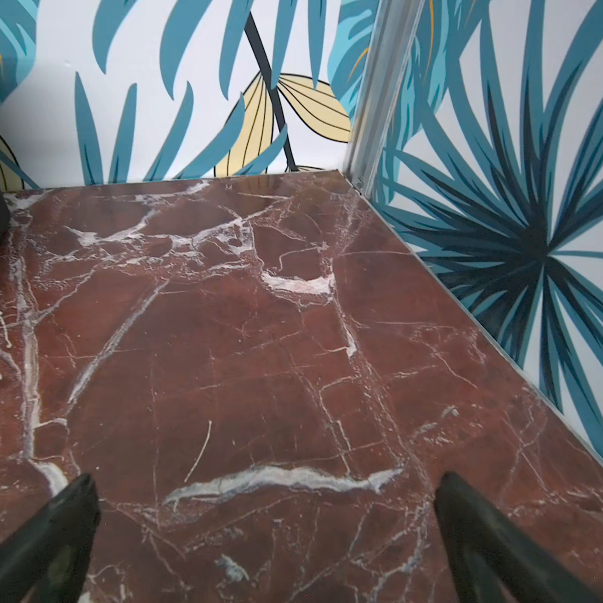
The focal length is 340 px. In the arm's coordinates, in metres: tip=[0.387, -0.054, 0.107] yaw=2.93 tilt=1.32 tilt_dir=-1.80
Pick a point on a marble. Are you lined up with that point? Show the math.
Marble: at (208, 342)
Where the gripper would land if lowered vertically: (252, 577)
Error right in the image ≈ -0.037 m
Error up in the image ≈ 0.127 m
Image right, in the arm's axes = (cos(yaw), sin(yaw)) = (cos(2.93), sin(2.93)) = (-0.978, 0.210)
Image up, in the arm's axes = (-sin(yaw), cos(yaw)) = (-0.210, -0.978)
Move = error right × image right + error up × image up = -0.037 × (-0.978, 0.210) + 0.127 × (-0.210, -0.978) = (0.010, -0.132) m
Goal = tip + move = (0.387, -0.054) + (0.010, -0.132) = (0.397, -0.186) m
Distance to move = √(0.010² + (-0.132)²) = 0.132 m
Lined up (within 0.02 m)? 0.132 ≥ 0.02, so no
